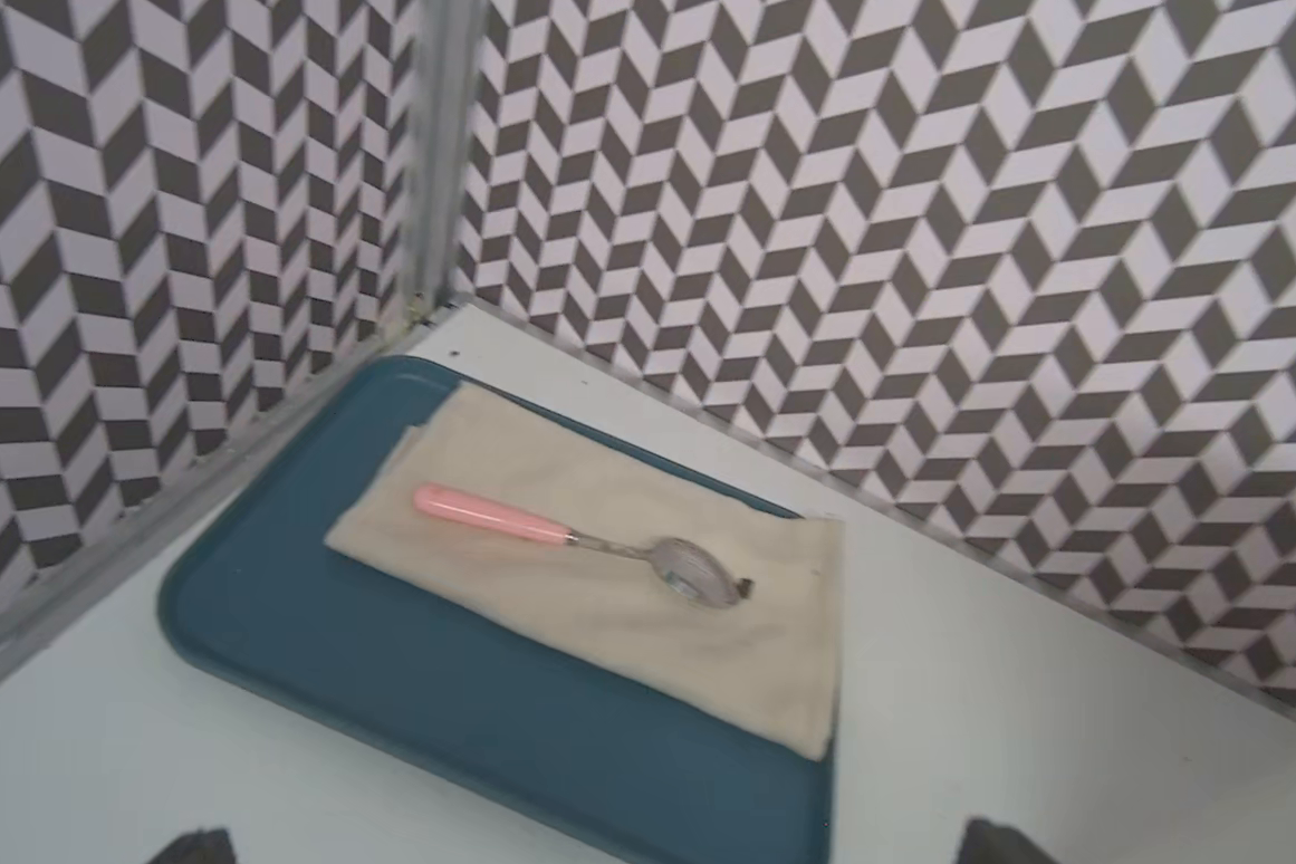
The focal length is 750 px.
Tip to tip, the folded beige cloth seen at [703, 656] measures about 27.5 cm.
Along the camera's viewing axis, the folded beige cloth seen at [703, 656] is 37.9 cm out.
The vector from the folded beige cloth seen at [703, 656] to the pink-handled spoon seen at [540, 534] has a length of 10.5 cm.
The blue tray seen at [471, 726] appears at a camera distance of 33.9 cm.
